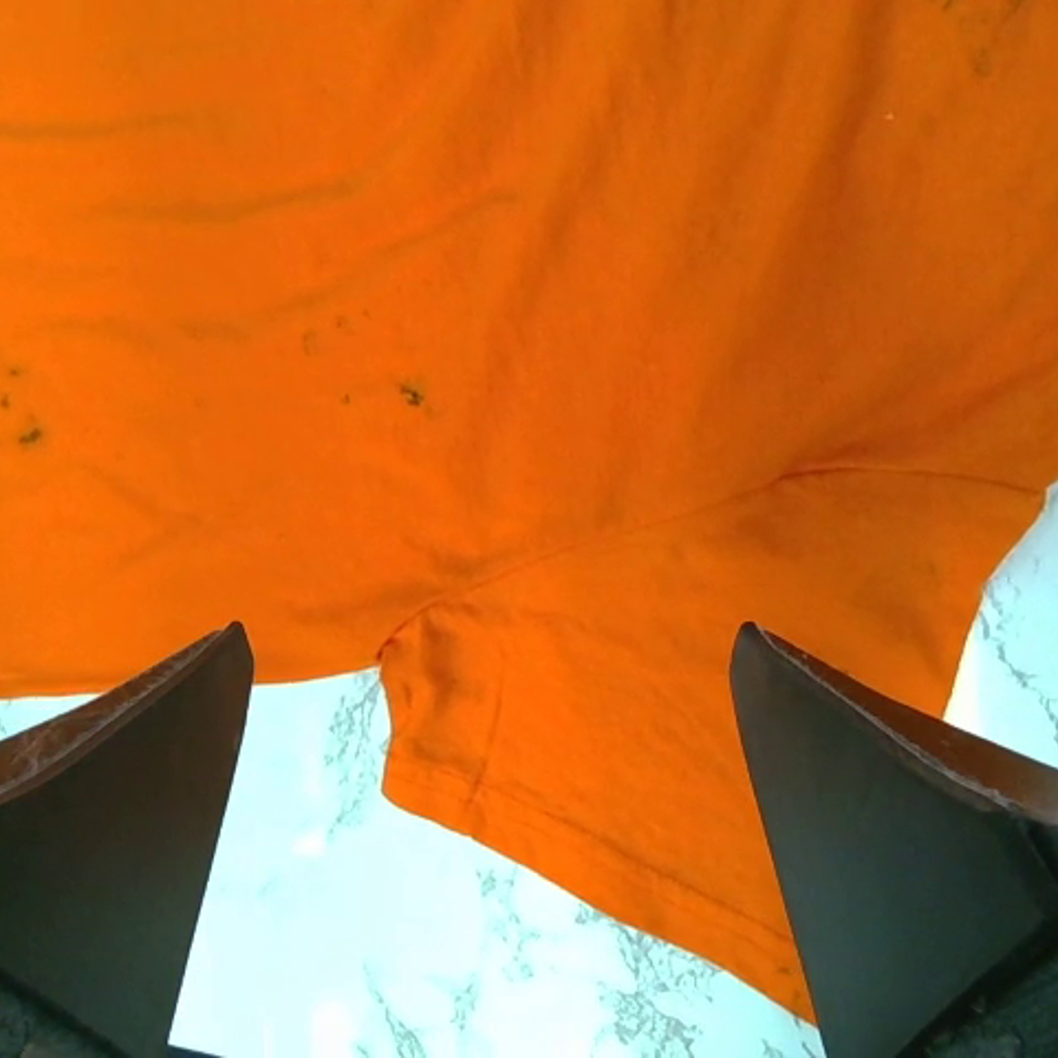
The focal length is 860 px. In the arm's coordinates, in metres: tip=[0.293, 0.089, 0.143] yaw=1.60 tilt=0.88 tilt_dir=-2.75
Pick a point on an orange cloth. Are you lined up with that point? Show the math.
Orange cloth: at (505, 351)
Going straight down, the gripper lands at: (654, 573)
Offset right in the image ≈ -0.048 m
Offset up in the image ≈ 0.070 m
Image right, in the arm's axes = (cos(yaw), sin(yaw)) = (cos(1.60), sin(1.60)) = (-0.029, 1.000)
Image up, in the arm's axes = (-sin(yaw), cos(yaw)) = (-1.000, -0.029)
Move = offset right × image right + offset up × image up = -0.048 × (-0.029, 1.000) + 0.070 × (-1.000, -0.029) = (-0.069, -0.050) m
New position = tip + move = (0.293, 0.089) + (-0.069, -0.050) = (0.224, 0.039) m
Length of the move = √((-0.069)² + (-0.050)²) = 0.085 m
Lined up (within 0.02 m)? 0.085 ≥ 0.02, so no
